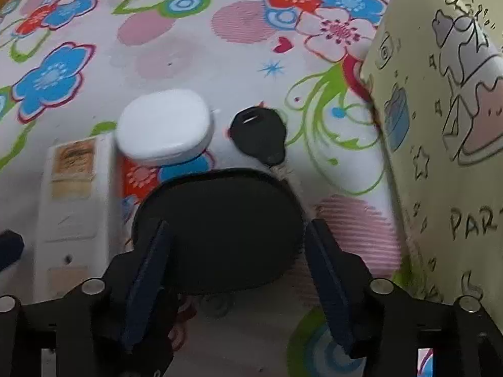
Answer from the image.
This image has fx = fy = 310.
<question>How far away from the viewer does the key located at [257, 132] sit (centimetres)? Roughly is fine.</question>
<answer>Approx. 17 cm</answer>
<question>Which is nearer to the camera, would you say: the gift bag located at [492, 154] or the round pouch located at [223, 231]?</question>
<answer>The gift bag</answer>
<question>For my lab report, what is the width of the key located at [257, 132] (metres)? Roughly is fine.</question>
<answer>Approx. 0.03 m</answer>
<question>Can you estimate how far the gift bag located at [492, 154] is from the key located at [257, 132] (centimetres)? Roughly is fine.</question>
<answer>Approx. 12 cm</answer>
